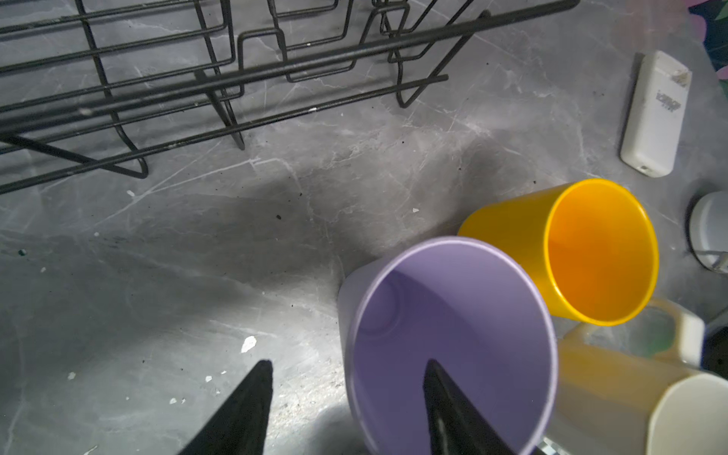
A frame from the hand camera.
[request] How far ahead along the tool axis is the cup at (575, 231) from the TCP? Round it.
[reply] 0.10 m along the approach axis.
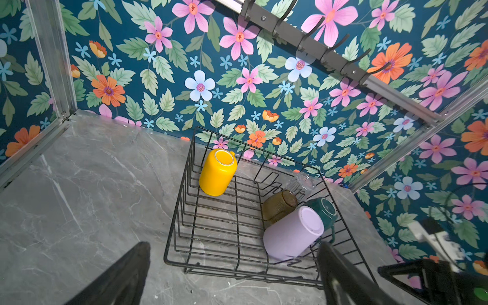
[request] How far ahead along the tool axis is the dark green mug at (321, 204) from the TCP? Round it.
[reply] 0.27 m along the approach axis.
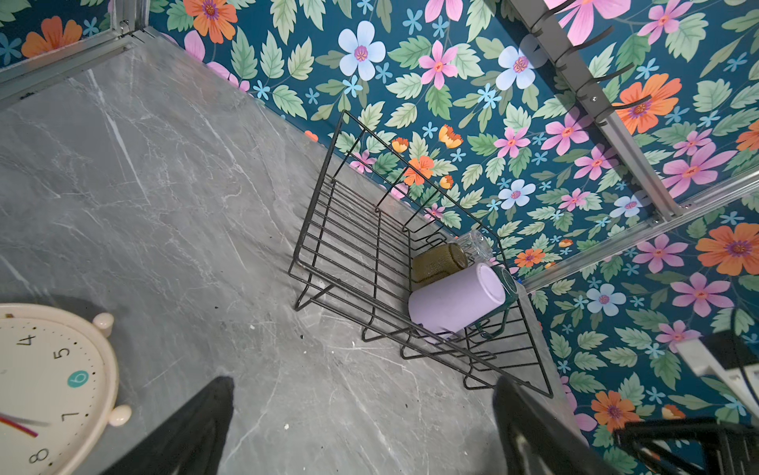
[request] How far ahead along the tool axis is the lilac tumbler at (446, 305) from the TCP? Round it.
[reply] 0.25 m along the approach axis.
